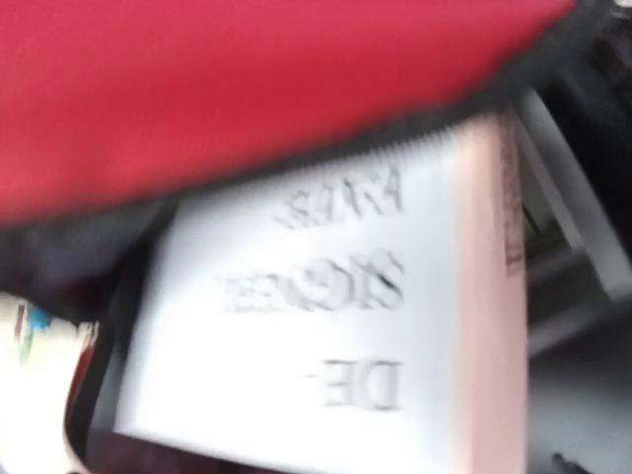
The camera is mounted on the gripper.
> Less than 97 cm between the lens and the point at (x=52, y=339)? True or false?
true
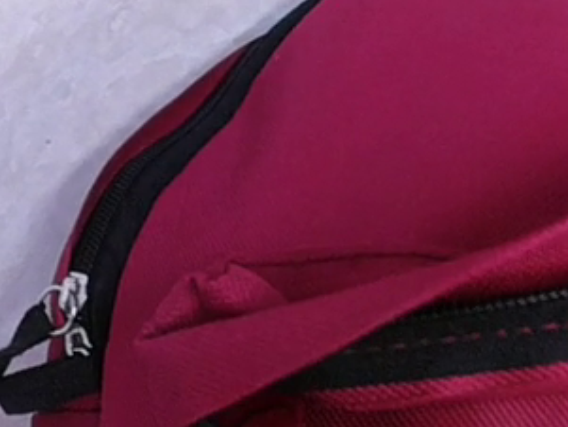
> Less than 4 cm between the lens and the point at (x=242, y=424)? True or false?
false
